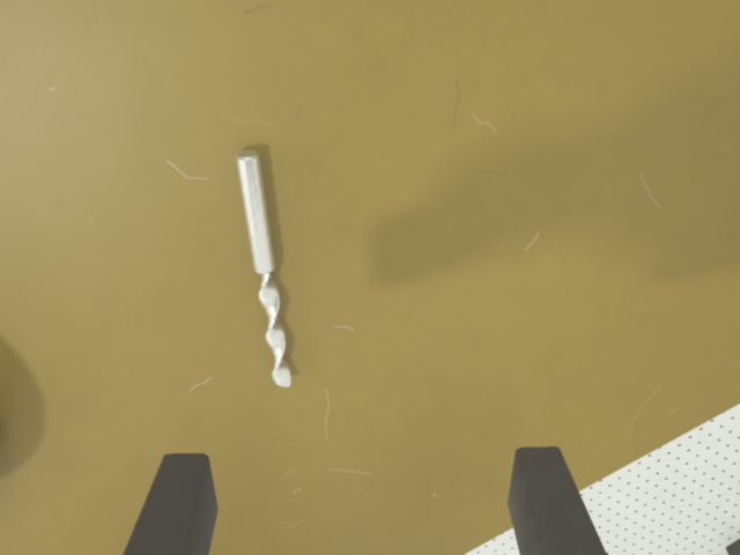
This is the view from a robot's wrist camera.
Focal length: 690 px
In camera coordinates, the spot at pixel (x=223, y=394) has a depth of 22 centimetres.
In camera coordinates, the spot at pixel (x=93, y=86) has a depth of 16 centimetres.
In camera coordinates, the spot at pixel (x=683, y=90) has a depth of 17 centimetres.
In camera coordinates, the spot at pixel (x=400, y=383) has a depth of 22 centimetres.
In camera coordinates, the spot at pixel (x=157, y=171) has a depth of 18 centimetres.
In camera coordinates, the spot at pixel (x=530, y=6) has a depth of 16 centimetres.
The estimated depth of the spot at pixel (x=128, y=45) from the camera is 16 centimetres.
